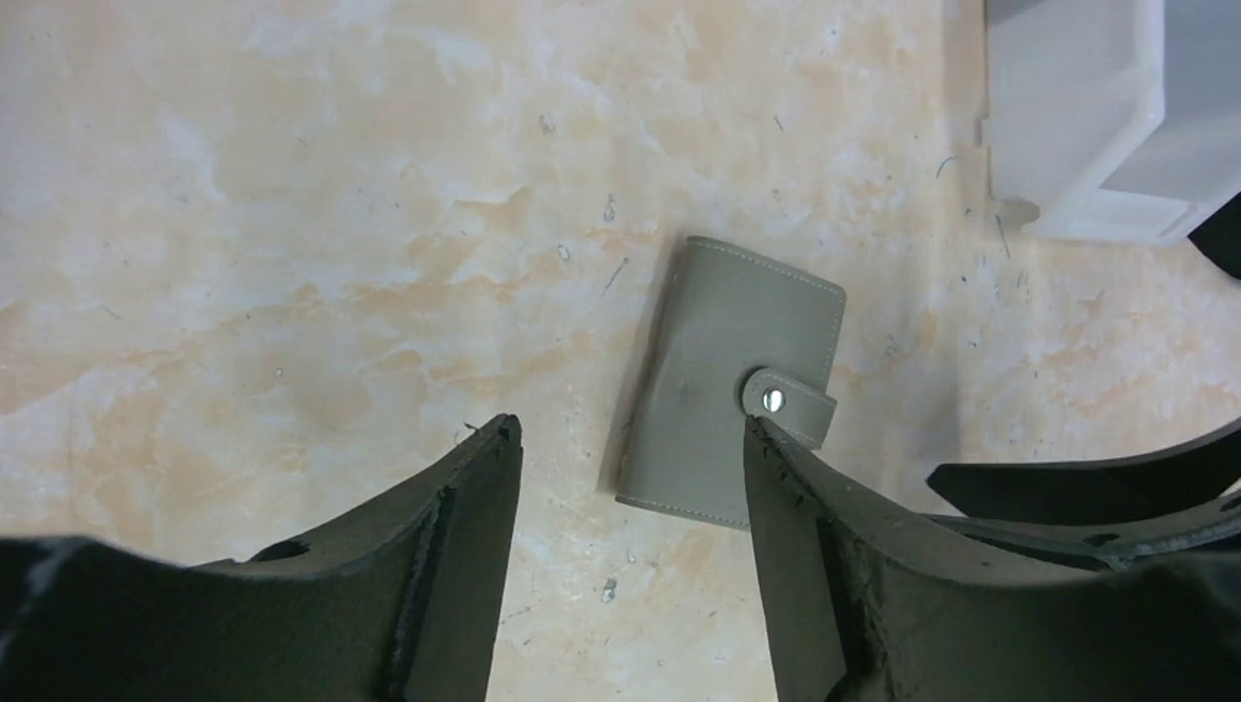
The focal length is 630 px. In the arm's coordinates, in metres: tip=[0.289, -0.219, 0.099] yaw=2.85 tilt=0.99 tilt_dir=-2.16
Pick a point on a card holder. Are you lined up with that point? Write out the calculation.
Card holder: at (747, 335)
Where the gripper would land if it went straight down: (534, 417)
Offset right in the picture ≈ 0.079 m
Offset up in the picture ≈ 0.031 m
Picture right, in the arm's axes = (cos(yaw), sin(yaw)) = (cos(2.85), sin(2.85)) = (-0.958, 0.287)
Picture up, in the arm's axes = (-sin(yaw), cos(yaw)) = (-0.287, -0.958)
Move = offset right · picture right + offset up · picture up = 0.079 · (-0.958, 0.287) + 0.031 · (-0.287, -0.958) = (-0.085, -0.007) m
New position = tip + move = (0.289, -0.219) + (-0.085, -0.007) = (0.204, -0.226) m
Distance to move = √((-0.085)² + (-0.007)²) = 0.085 m
Lined up (within 0.02 m)? 0.085 ≥ 0.02, so no
